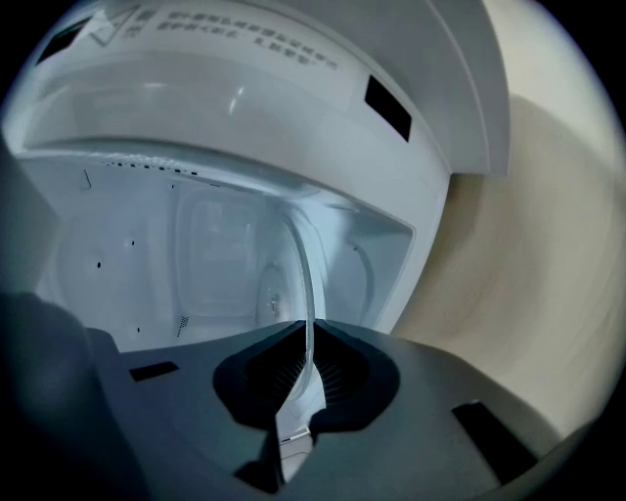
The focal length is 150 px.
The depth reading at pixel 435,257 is 87 mm.
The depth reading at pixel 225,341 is 69 mm.
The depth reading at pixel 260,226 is 249 mm.
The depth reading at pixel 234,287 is 274 mm.
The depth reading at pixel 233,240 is 250 mm.
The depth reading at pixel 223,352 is 59 mm.
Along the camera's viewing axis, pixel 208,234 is 231 mm out.
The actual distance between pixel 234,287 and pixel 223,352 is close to 243 mm.
